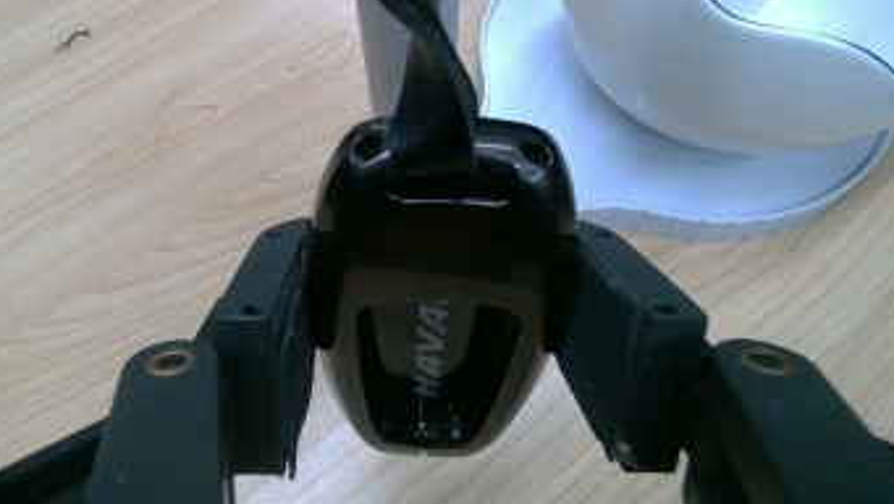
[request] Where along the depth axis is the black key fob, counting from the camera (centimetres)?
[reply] The black key fob sits about 8.9 centimetres away.
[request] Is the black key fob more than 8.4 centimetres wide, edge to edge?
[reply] no
